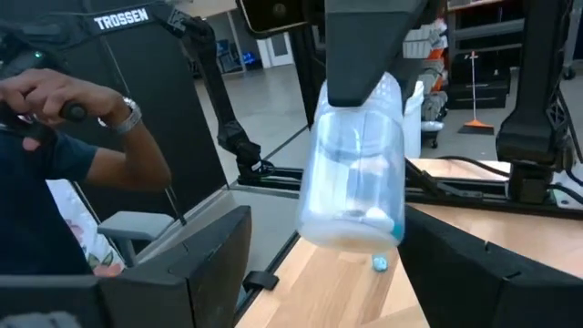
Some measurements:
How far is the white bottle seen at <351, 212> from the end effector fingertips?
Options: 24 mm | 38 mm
24 mm
